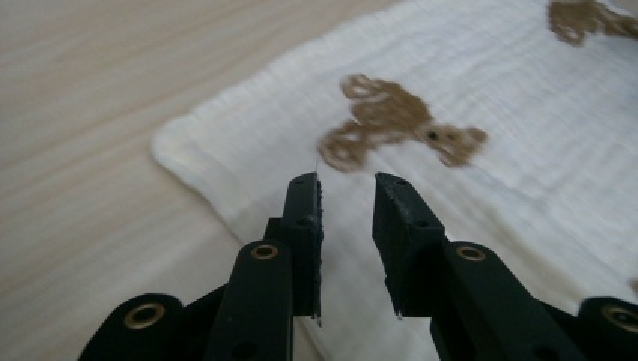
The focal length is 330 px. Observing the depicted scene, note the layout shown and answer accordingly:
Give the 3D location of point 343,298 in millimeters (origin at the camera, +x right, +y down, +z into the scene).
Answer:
(9, 46, 126)

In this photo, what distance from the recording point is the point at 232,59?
0.18m

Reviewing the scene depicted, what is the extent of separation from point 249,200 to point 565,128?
16.7 cm

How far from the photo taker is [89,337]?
0.376 feet

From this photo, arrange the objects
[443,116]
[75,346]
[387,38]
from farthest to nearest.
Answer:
[387,38]
[443,116]
[75,346]

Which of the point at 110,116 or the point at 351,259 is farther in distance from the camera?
the point at 110,116

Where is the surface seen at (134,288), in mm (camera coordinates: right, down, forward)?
(-70, 41, 123)

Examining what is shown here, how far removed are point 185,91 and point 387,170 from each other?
10.8 centimetres

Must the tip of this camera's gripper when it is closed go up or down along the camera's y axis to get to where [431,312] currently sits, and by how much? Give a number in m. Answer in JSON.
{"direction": "down", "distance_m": 0.024}

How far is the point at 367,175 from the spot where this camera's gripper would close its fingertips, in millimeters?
41

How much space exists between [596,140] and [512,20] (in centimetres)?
9.4

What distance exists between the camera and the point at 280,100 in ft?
0.55

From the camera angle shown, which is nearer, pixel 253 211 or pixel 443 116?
pixel 253 211

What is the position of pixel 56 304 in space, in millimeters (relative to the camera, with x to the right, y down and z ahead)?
(-96, 45, 118)

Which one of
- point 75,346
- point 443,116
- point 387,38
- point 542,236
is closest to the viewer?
point 75,346

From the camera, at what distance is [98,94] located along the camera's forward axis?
16.1 centimetres

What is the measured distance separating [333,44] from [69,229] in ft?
0.52

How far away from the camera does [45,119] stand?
0.15 m

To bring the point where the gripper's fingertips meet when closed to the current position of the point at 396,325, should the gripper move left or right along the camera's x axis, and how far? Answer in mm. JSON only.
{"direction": "right", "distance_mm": 20}

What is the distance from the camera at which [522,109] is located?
0.576 feet

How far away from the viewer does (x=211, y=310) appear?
0.205ft

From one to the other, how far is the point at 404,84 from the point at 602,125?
10.9 cm

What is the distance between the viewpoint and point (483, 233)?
0.14 metres

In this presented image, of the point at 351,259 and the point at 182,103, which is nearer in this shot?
the point at 351,259

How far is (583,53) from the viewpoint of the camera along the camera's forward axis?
0.20 meters

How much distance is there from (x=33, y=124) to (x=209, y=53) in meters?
0.09

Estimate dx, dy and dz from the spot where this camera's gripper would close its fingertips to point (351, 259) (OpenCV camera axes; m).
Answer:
(0.004, 0.025, 0.020)
